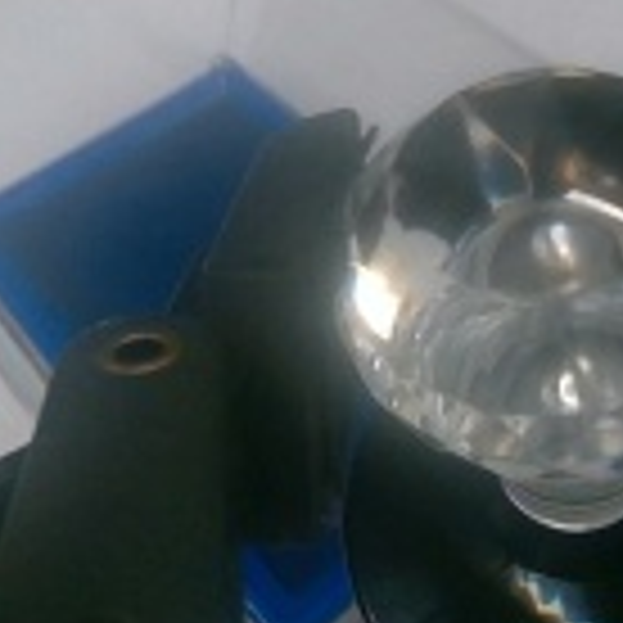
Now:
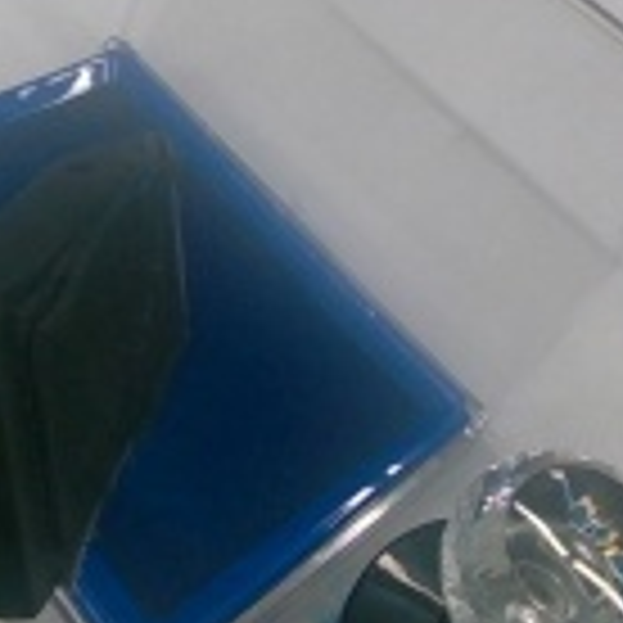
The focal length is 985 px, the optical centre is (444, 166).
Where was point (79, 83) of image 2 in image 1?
[191, 102]
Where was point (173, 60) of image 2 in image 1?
[278, 68]
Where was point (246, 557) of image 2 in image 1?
hidden
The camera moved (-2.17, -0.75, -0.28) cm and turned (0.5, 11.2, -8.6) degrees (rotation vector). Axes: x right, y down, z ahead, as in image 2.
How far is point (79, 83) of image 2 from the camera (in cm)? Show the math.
In image 1: (191, 102)
Lens distortion: small
Without the rotation = (191, 102) rotated by (-0.5, -11.2, 8.6) degrees = (-14, 51)
Disparity in x = -14 - 79 = -93 px
Pixels from centre = -14 - 444 = -458 px
Depth = (focal length · move right - pixels from centre · move ahead) / disparity = (985 · (-2.17) - (-458) · (-0.28)) / (-93) = (-2137.45 - 128.24) / (-93) = -2265.69 / (-93) = 24.4 cm
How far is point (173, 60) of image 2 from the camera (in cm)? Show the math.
In image 1: (278, 68)
Lens distortion: small
Without the rotation = (278, 68) rotated by (-0.5, -11.2, 8.6) degrees = (89, 32)
Disparity in x = 89 - 173 = -84 px
Pixels from centre = 89 - 444 = -355 px
Depth = (focal length · move right - pixels from centre · move ahead) / disparity = (985 · (-2.17) - (-355) · (-0.28)) / (-84) = (-2137.45 - 99.4) / (-84) = -2236.85 / (-84) = 26.6 cm
